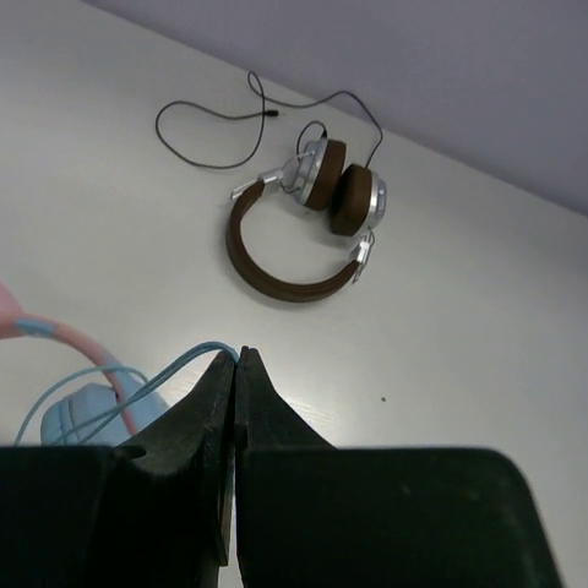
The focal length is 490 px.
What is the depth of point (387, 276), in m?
0.567
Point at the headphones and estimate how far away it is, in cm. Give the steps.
Location: (353, 195)
Opposite edges: (237, 272), (381, 179)
Size in pixels = √((381 − 237)² + (272 − 179)²) = 171 px
Real size ≈ 18.9 cm
Distance = focal length × real size ÷ size in pixels = 490 × 18.9 ÷ 171 = 54.2 cm
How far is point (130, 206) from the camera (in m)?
0.512
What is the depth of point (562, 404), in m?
0.557
